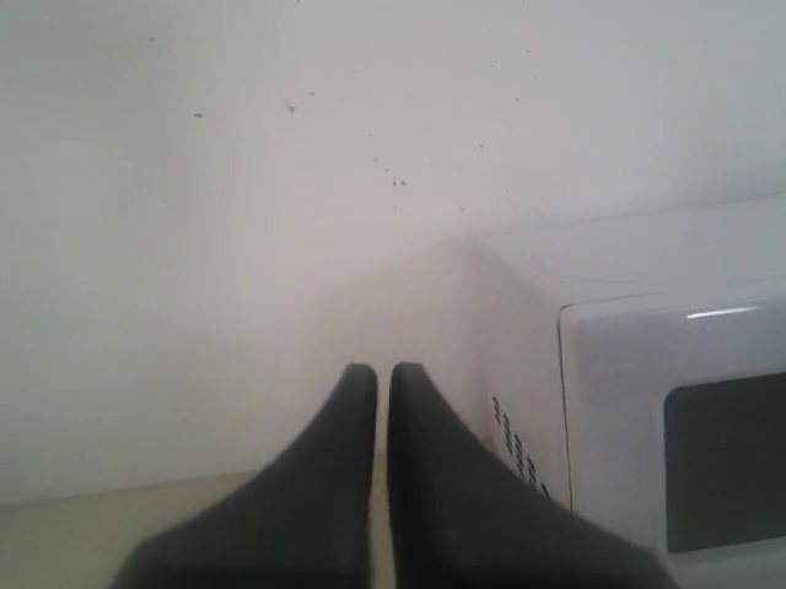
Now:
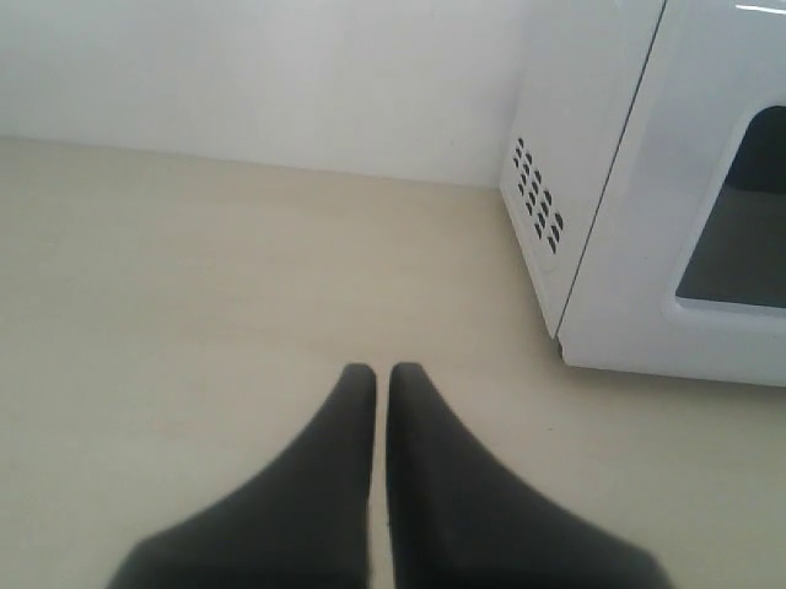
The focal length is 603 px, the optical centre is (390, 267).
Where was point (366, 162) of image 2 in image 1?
hidden
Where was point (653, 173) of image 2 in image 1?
[603, 454]
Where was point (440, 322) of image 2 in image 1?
out of view
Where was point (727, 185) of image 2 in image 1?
[668, 445]
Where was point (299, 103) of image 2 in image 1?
[293, 411]
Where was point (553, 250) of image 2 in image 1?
hidden
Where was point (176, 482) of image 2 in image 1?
out of view
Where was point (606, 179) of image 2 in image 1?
[569, 457]
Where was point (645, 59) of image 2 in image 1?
[562, 359]
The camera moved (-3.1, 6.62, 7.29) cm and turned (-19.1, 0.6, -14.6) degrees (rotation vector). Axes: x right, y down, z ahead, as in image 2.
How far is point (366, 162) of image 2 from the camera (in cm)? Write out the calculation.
Match in image 1: hidden, so can't triangulate
Estimated depth ≈ 63.9 cm
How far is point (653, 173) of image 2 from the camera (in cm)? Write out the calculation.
Match in image 1: (603, 454)
Lens distortion: small
With the camera's turn undone = (603, 454) rotated by (19.1, -0.6, 14.6) degrees = (558, 293)
Parallax in y = 293 - 173 = 120 px
Pixels from centre = 293 - 267 = 26 px
Depth = (focal length · move down - pixels from centre · move ahead) / parallax = (603 · 6.62 - 26 · 7.29) / 120 = (3991.86 - 189.54) / 120 = 3802.32 / 120 = 31.7 cm
